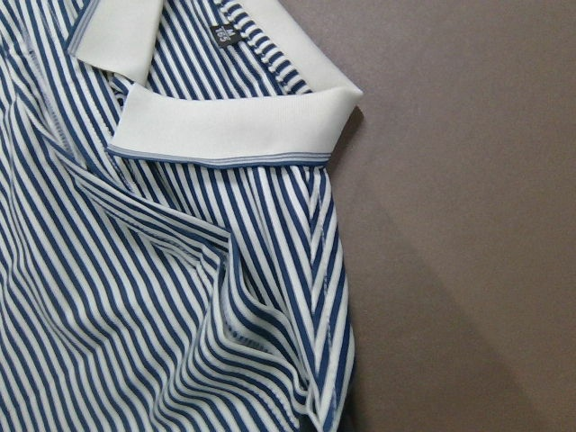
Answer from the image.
pixel (490, 312) camera distance (meters) = 0.191
measured depth of pixel (447, 196) (meters) = 0.205
camera range to pixel (33, 118) (meters) = 0.239
pixel (461, 375) distance from lens (meters) = 0.187
distance camera to pixel (557, 393) (meters) = 0.180
line length pixel (525, 354) to pixel (557, 393) (meters) = 0.020
